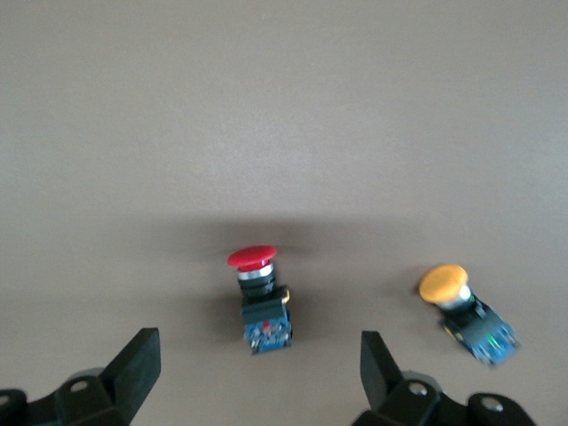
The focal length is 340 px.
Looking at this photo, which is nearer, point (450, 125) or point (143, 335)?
point (143, 335)

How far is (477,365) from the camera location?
0.981ft

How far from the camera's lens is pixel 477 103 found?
283mm

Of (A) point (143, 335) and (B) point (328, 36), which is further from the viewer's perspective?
(B) point (328, 36)

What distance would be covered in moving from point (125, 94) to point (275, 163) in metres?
0.133

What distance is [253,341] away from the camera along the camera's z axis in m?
0.267

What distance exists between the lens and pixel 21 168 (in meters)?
0.277

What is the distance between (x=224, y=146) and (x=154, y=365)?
18.0 centimetres

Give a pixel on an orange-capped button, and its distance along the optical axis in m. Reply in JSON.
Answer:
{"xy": [463, 311], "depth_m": 0.267}

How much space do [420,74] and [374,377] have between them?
0.809ft

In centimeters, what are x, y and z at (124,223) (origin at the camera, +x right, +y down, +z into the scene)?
(-13.3, 0.7, 28.3)

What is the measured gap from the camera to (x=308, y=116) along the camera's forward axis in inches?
11.03

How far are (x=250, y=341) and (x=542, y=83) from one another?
12.53 inches

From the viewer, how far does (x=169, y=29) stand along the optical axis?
0.272 metres

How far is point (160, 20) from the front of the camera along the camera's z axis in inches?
10.70

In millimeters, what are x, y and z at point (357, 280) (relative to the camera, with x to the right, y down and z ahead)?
(60, 56, 291)

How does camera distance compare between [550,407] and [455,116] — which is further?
[550,407]

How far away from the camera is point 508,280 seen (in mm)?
294
